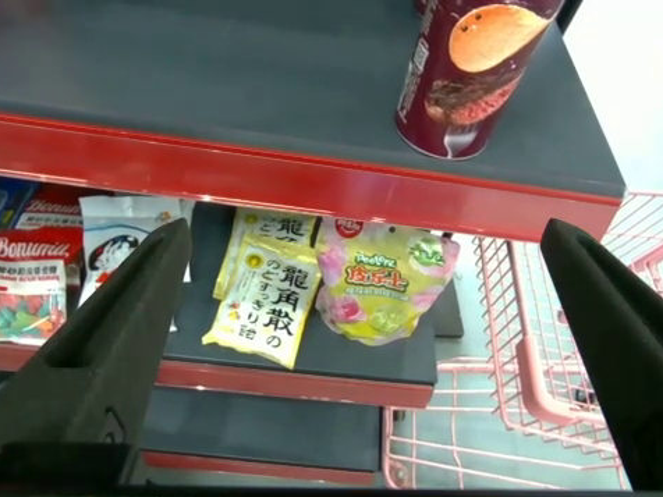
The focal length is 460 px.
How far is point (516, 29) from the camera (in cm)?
22.9
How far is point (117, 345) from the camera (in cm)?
8.2
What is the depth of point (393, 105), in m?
0.327
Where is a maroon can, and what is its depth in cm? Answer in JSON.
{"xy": [479, 34], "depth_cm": 23.3}
